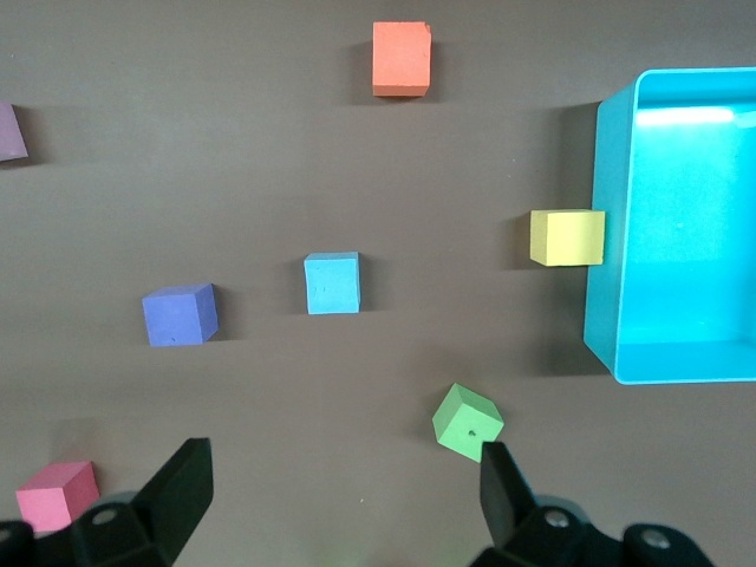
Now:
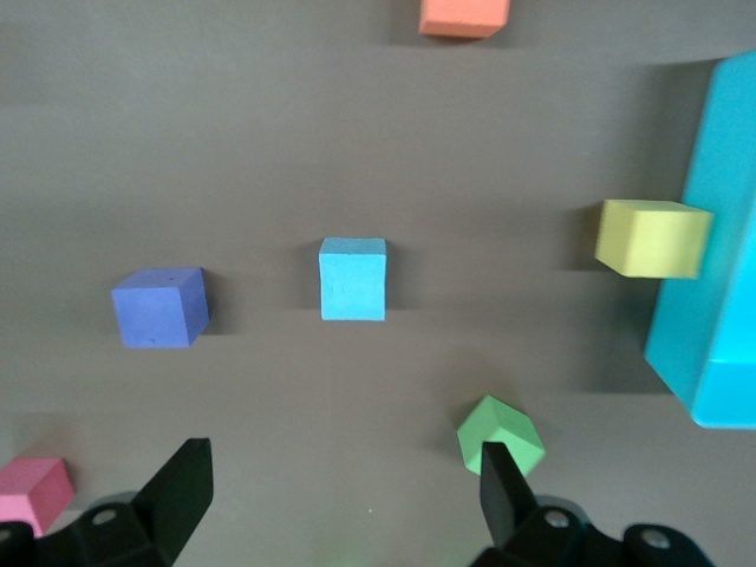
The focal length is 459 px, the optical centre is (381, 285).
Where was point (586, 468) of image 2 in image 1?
[549, 449]
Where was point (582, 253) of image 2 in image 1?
[518, 255]
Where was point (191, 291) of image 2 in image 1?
[204, 298]
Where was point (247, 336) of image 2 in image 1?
[249, 340]
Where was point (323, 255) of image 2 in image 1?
[307, 261]
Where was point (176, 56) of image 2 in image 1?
[194, 121]
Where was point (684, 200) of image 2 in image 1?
[592, 207]
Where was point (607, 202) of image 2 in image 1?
[532, 212]
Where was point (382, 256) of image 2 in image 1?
[354, 260]
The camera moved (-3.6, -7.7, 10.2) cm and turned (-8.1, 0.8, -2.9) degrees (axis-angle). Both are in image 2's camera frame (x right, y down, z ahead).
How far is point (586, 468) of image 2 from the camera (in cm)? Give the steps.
Match in image 1: (549, 449)
Lens distortion: small
With the camera's turn undone = (549, 449) rotated by (8.1, -0.8, 2.9) degrees = (529, 386)
Parallax in y = 386 - 468 = -82 px
Pixels from centre = 386 - 285 = 101 px
Depth = (focal length × move down - pixels from centre × move ahead) / parallax = (459 × (-7.7) - 101 × 10.2) / (-82) = (-3534.3 - 1030.2) / (-82) = -4564.5 / (-82) = 55.7 cm
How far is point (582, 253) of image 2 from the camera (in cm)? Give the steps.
Match in image 1: (518, 255)
Lens distortion: small
With the camera's turn undone = (518, 255) rotated by (8.1, -0.8, 2.9) degrees = (517, 196)
Parallax in x = 517 - 582 = -65 px
Pixels from centre = 517 - 381 = 136 px
Depth = (focal length × move right - pixels from centre × move ahead) / parallax = (459 × (-3.6) - 136 × 10.2) / (-65) = (-1652.4 - 1387.2) / (-65) = -3039.6 / (-65) = 46.8 cm
